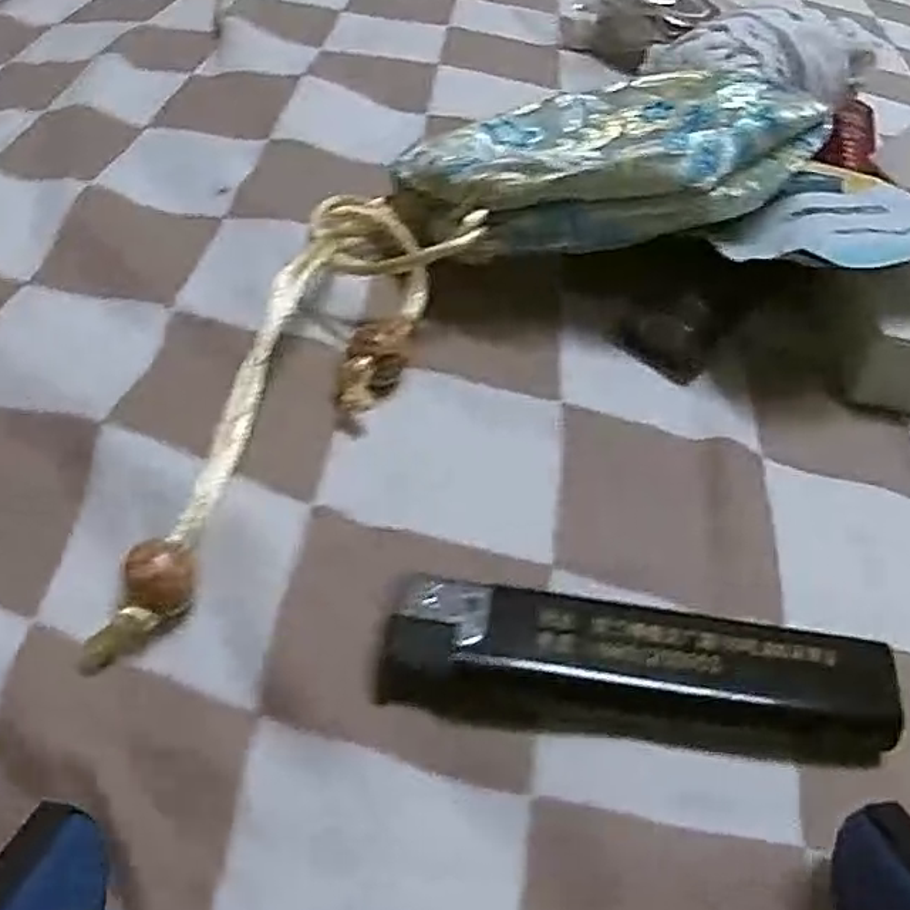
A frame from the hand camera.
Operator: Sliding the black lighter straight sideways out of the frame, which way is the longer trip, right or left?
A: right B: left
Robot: B
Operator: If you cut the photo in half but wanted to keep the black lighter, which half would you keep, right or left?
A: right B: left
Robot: A
